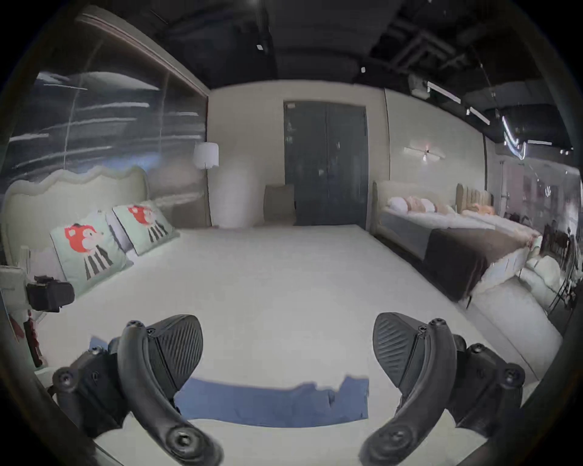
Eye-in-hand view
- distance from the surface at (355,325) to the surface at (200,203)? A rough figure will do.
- Looks like 9 feet.
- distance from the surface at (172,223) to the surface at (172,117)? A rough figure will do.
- Looks like 5 feet.
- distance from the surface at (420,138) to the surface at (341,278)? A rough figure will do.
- Looks like 12 feet.
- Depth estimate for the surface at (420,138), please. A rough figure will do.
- I'd estimate 8 feet.
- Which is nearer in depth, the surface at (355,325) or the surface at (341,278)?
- Closer: the surface at (355,325)
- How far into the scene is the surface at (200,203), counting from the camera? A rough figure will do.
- That's 8 feet.
